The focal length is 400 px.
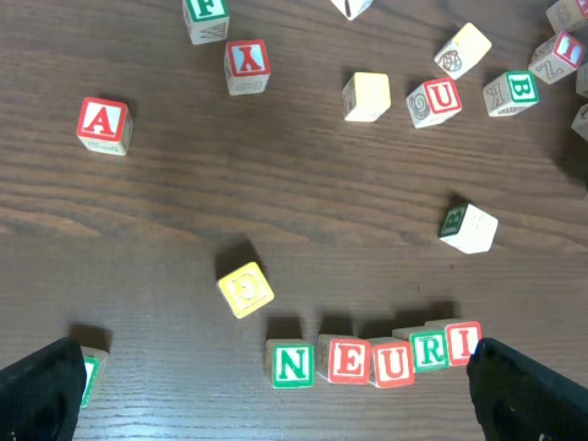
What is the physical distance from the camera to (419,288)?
1.122ft

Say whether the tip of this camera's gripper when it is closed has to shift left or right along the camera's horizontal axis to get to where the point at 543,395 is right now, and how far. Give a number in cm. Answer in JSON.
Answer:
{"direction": "right", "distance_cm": 5.0}

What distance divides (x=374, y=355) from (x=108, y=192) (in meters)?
0.233

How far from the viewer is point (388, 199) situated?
13.72 inches

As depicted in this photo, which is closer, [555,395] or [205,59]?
[555,395]

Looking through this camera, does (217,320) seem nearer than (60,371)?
No

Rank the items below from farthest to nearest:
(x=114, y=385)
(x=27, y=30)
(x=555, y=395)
(x=27, y=30), (x=114, y=385), (x=555, y=395)

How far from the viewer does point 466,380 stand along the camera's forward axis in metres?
0.339

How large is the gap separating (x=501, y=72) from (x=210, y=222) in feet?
1.051

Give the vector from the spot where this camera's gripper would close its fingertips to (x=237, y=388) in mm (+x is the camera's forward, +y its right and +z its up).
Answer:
(199, -37, -92)

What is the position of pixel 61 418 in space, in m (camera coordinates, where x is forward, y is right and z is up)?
(0.085, -0.052, -0.044)

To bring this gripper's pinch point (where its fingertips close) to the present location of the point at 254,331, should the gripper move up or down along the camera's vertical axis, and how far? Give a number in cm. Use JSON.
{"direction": "down", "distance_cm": 5.1}

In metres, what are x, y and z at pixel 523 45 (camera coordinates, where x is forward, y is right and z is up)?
(0.412, 0.232, 0.177)

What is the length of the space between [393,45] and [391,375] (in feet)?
0.947

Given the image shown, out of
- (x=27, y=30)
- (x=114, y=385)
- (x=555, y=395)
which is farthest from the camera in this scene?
(x=27, y=30)

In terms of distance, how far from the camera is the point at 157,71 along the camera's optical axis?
1.040ft

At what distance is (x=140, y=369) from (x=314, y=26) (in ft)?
1.049

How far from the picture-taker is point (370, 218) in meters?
0.341

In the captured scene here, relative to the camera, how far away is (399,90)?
1.210 feet

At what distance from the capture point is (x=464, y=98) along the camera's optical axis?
38.5cm

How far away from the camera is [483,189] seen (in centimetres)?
37.3

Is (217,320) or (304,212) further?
(304,212)

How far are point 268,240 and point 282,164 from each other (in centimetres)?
6.4

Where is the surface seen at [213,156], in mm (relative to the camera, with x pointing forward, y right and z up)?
(317, -65, 52)

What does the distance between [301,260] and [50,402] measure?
0.247 metres

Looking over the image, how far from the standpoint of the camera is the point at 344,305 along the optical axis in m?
0.324

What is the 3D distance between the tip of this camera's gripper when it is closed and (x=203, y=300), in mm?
214
